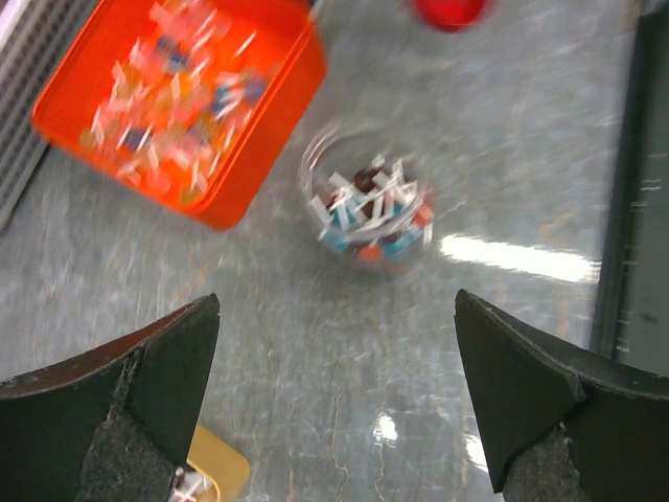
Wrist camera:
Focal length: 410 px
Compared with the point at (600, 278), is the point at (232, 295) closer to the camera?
no
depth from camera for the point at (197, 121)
It's roughly 35.9cm from the lens.
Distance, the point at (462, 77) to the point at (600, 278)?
The distance is about 18.9cm.
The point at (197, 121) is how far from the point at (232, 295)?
Approximately 15.7cm.
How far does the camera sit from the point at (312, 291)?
32.4cm.
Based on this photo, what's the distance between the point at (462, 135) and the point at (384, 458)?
Straight line: 25.2cm.
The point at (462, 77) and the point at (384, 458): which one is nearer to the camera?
The point at (384, 458) sits closer.
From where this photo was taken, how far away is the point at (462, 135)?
Roughly 32.6cm from the viewpoint.
